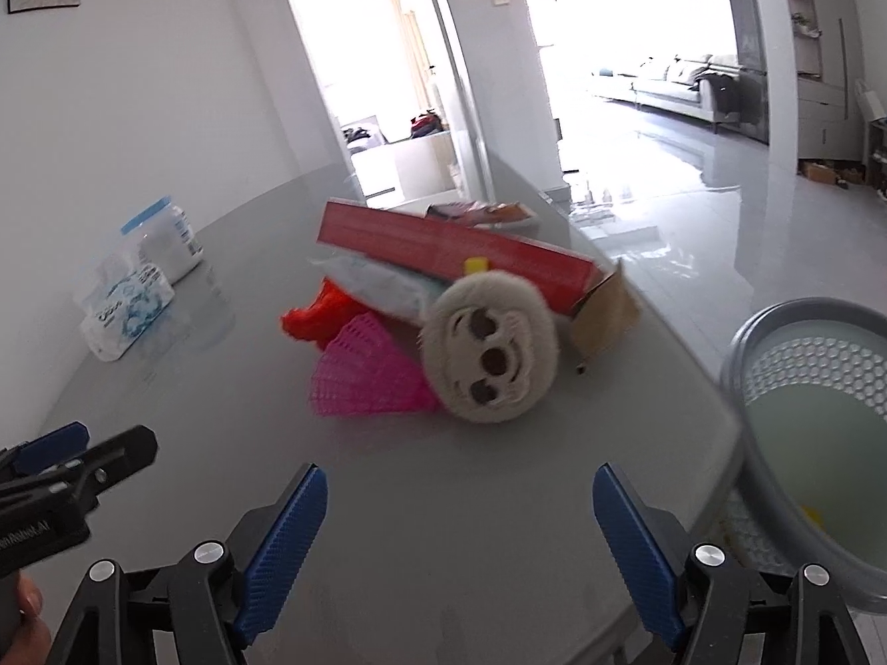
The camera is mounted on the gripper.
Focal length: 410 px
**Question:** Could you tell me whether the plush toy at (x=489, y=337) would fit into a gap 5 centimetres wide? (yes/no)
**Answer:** no

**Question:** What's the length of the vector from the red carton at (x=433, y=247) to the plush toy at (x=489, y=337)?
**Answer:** approx. 9.5 centimetres

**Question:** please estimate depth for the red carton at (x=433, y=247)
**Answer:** approx. 25.2 centimetres

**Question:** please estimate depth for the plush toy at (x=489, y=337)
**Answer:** approx. 18.9 centimetres

